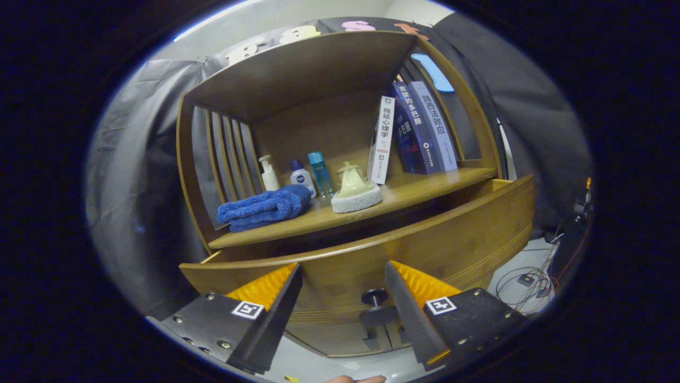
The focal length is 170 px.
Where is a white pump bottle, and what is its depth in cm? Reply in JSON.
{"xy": [269, 173], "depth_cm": 48.7}
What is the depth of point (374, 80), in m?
0.435
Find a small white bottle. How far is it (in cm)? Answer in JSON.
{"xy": [301, 177], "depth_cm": 49.9}
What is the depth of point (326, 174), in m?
0.482
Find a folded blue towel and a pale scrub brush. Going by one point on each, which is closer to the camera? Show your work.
Folded blue towel: at (264, 208), depth ≈ 27.1 cm
Pale scrub brush: at (355, 191), depth ≈ 23.3 cm
Compare the depths: 23.3 < 27.1
Closer: pale scrub brush
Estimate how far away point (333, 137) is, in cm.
54.7
